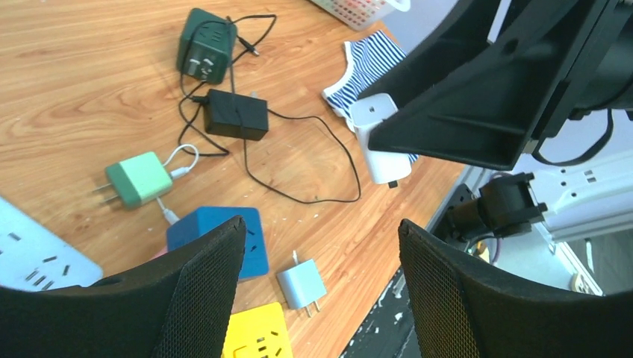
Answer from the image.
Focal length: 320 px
After exchanging the two side halves of this picture, would the right half contain the black adapter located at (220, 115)?
Answer: yes
With y pointing up, when moving the mouse from the green charger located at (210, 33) to the black adapter, is the vertical offset positive or negative?
Answer: negative
Would the test x < width / 2 evaluate to true for the green charger?
Answer: yes
